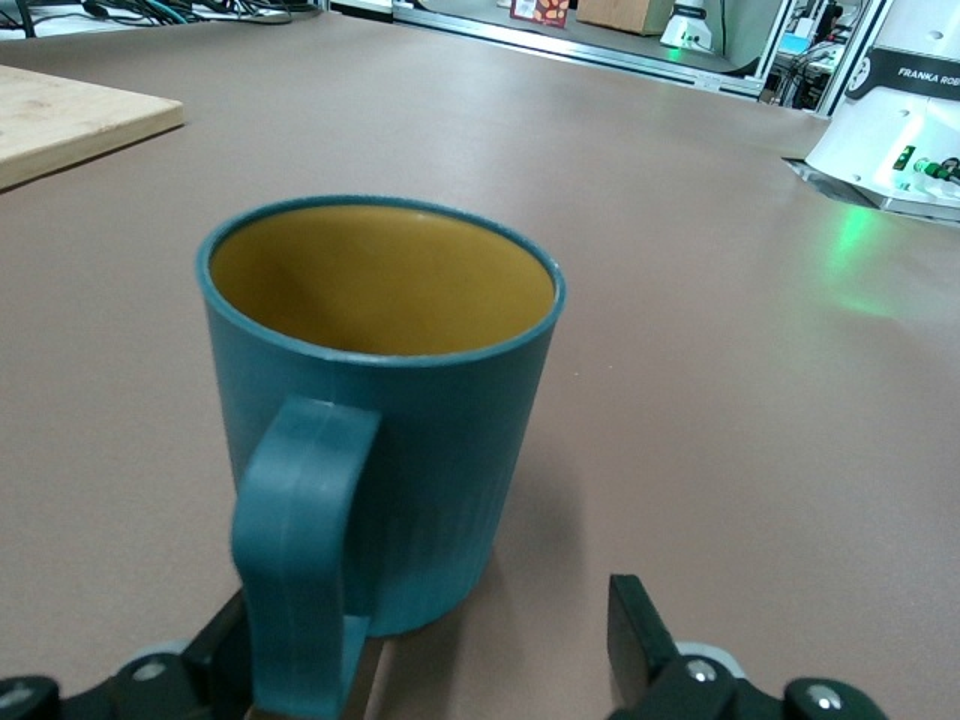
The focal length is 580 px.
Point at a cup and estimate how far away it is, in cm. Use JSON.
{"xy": [381, 326], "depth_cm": 17.5}
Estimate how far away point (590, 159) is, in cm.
62.8
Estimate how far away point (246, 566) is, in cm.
9.0
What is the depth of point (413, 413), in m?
0.106
